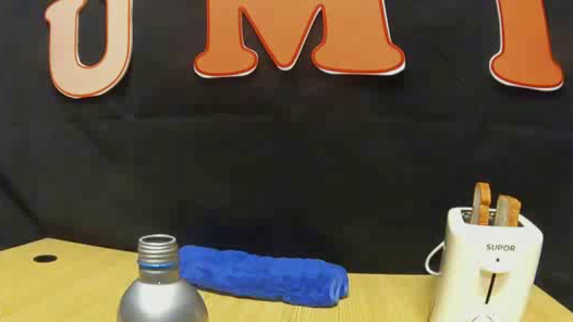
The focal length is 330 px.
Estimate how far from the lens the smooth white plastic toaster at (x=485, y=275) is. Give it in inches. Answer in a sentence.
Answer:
That's 12.0 in.
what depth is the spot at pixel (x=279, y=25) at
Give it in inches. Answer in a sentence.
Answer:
The spot at pixel (x=279, y=25) sits about 19.1 in away.
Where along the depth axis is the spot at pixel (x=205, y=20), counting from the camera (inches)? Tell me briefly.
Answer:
Around 19.7 in.
